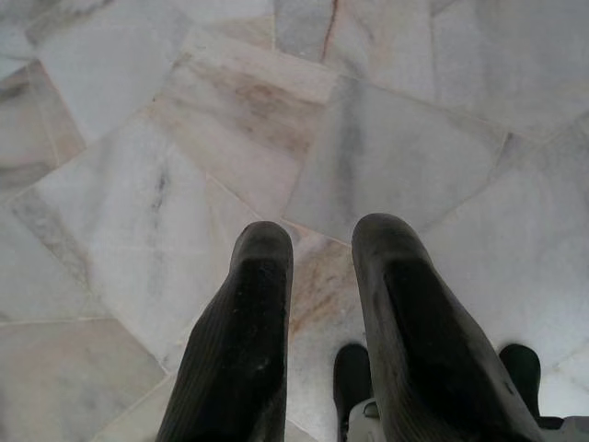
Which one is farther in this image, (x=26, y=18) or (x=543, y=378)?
(x=26, y=18)

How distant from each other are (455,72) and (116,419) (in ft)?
3.032

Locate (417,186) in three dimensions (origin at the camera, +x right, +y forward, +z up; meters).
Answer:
(0.225, 0.702, 0.061)

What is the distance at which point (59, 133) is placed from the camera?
791mm

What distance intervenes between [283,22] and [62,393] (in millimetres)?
851

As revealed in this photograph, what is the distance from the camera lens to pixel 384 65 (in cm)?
75.4

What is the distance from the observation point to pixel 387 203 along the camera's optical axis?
0.700 metres

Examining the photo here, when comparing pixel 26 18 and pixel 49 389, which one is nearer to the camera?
pixel 49 389

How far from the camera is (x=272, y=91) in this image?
0.760 metres

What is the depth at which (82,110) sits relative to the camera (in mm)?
799

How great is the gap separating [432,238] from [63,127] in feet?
2.587

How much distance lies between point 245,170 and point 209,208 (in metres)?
0.101

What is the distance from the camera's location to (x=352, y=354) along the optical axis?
638 millimetres

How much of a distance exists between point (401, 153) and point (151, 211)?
19.68 inches

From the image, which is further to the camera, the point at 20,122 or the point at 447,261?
the point at 20,122

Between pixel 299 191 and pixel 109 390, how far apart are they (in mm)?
510

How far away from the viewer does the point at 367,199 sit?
2.310 ft

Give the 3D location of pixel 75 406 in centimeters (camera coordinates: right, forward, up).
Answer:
(-40.9, 68.3, -34.6)

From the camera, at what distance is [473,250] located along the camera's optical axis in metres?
0.674

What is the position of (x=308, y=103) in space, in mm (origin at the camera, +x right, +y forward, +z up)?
(22, 749, 231)

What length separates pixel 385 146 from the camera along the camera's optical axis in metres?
0.721
